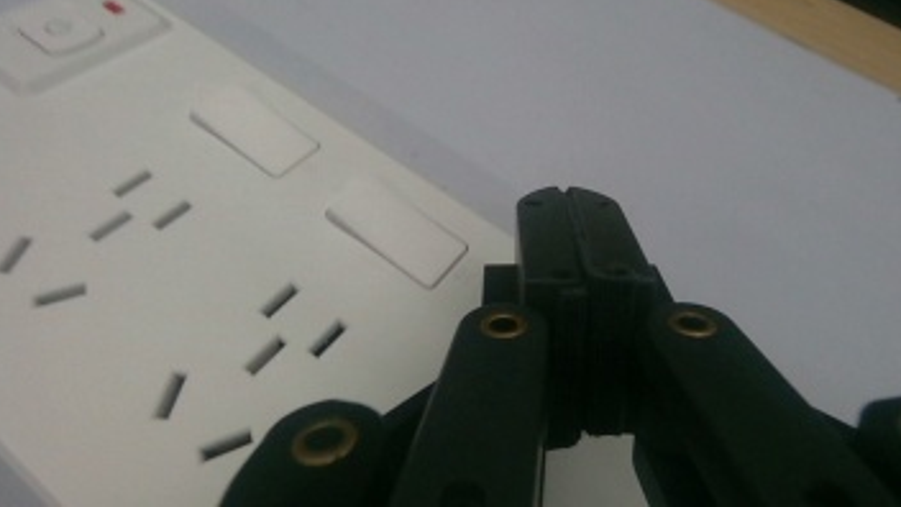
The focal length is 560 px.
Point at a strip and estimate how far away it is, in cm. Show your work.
Pixel: (152, 277)
Endpoints: (19, 473), (274, 86)
Size in pixels = √((274 - 19)² + (473 - 86)²) = 463 px
Physical size ≈ 9.0 cm
Depth = focal length · physical size / size in pixels = 560 · 9.0 / 463 = 10.9 cm
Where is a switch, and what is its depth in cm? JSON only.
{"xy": [60, 26], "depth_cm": 13.8}
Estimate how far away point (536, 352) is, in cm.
6.6
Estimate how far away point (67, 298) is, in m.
0.101
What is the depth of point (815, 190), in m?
0.183
